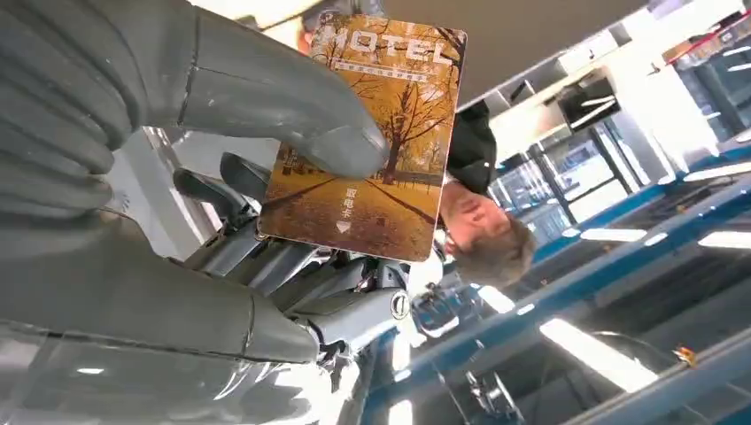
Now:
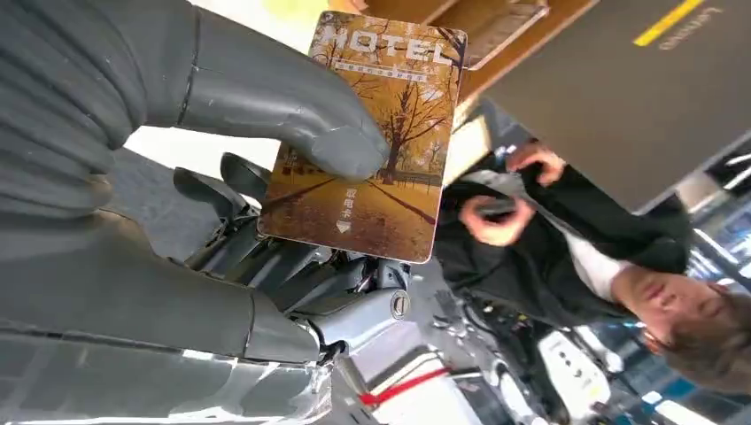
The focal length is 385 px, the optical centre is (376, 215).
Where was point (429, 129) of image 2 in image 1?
moved
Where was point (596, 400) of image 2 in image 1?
[430, 281]
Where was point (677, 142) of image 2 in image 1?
[496, 57]
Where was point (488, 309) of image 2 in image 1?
hidden
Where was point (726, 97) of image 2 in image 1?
[540, 25]
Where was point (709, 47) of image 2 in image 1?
out of view
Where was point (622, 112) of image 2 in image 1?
[464, 18]
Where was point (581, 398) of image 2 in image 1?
[419, 279]
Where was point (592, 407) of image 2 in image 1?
[426, 286]
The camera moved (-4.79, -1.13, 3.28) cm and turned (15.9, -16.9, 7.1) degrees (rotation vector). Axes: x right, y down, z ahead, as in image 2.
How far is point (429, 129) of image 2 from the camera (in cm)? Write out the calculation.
In image 1: it moved, so can't triangulate
Depth by eye ≈ 12.3 cm
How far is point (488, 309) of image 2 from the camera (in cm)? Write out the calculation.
In image 1: hidden, so can't triangulate
Depth by eye ≈ 210.7 cm
